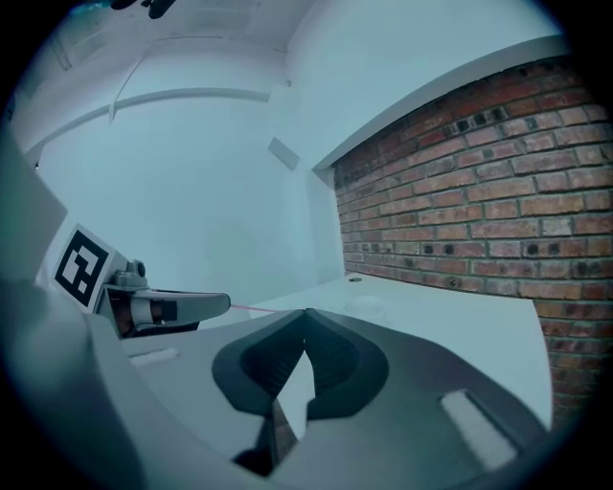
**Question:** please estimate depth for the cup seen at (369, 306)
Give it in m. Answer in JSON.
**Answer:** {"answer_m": 0.292}

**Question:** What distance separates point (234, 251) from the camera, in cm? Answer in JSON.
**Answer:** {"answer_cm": 74.0}

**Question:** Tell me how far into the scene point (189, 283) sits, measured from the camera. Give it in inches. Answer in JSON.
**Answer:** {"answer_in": 24.8}

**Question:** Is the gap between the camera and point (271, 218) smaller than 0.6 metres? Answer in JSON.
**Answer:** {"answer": false}

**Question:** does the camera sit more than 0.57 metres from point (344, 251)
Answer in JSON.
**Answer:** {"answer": true}

